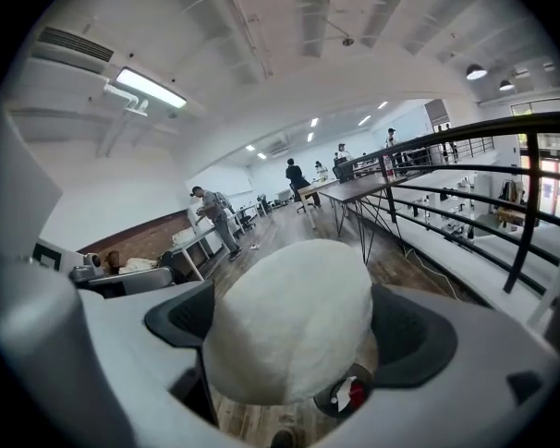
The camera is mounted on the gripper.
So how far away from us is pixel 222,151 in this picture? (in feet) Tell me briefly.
Looks like 9.0 ft.

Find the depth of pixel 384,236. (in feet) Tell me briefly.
Depth: 4.7 ft.

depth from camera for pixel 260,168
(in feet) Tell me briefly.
19.9 ft, roughly.

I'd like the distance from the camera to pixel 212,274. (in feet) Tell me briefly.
I'd estimate 7.8 ft.

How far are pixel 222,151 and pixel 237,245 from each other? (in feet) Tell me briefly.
Roughly 6.9 ft.

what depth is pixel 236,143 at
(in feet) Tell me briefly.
Pixel 236,143 sits about 8.7 ft away.

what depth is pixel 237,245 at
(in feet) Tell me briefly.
Roughly 9.9 ft.

